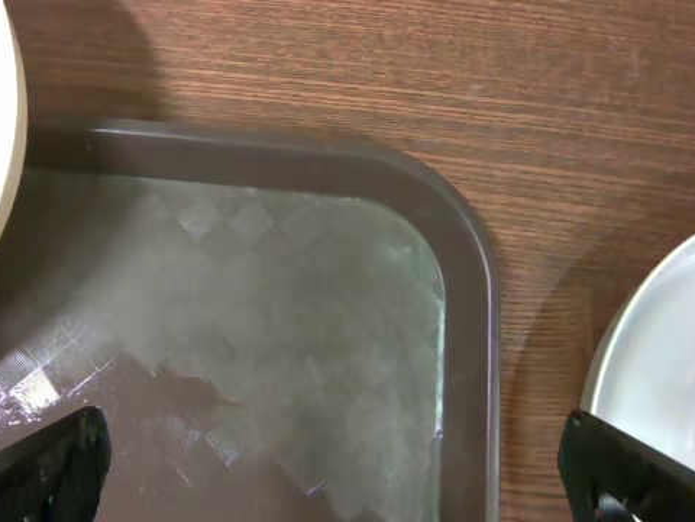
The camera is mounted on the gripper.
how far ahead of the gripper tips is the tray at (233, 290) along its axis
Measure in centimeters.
about 6.7 cm
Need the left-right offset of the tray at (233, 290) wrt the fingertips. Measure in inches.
left: 1.3 in
